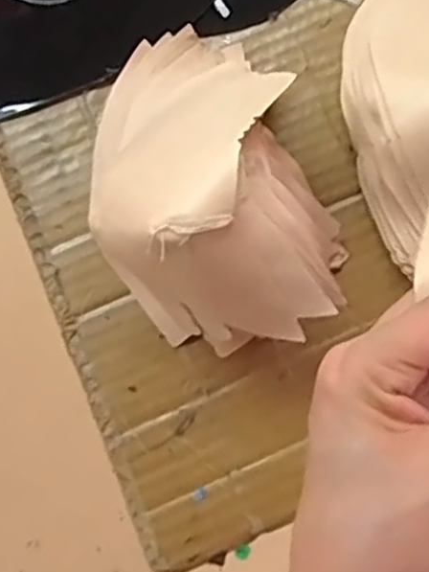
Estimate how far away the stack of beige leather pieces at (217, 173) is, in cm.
33.0
